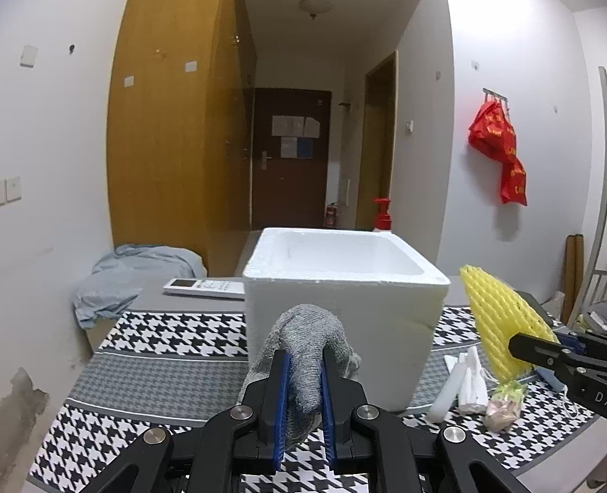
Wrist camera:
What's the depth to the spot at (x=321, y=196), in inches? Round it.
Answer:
About 158 in.
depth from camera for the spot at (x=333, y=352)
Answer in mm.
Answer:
Around 108 mm.
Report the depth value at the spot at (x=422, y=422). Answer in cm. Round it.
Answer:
25 cm, roughly.
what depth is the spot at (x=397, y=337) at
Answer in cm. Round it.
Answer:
Somewhere near 24 cm.
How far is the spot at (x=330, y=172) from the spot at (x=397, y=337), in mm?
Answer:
I get 3866 mm.
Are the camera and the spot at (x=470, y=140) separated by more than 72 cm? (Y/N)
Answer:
Y
